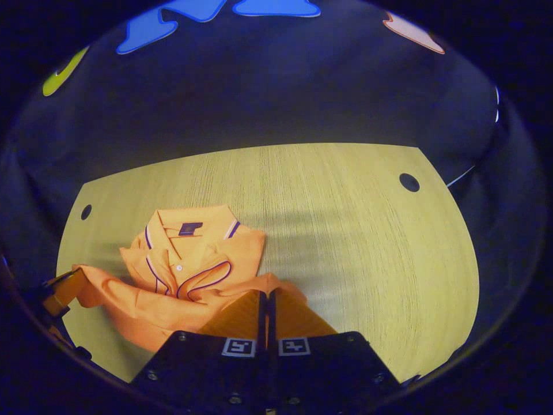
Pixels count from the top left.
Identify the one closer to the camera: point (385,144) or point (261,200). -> Point (261,200).
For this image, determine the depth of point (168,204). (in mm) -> 338 mm.
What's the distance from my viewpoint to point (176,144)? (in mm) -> 392 mm.
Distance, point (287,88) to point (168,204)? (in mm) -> 366 mm.
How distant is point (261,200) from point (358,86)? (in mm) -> 348 mm.
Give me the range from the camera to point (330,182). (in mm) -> 352 mm.
